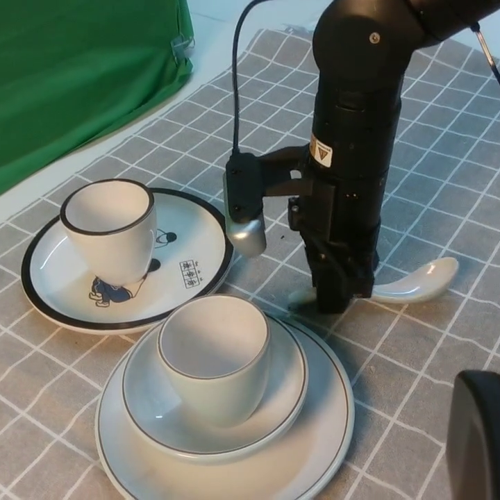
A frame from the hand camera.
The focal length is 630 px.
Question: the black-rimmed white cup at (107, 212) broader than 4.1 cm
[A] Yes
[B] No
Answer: A

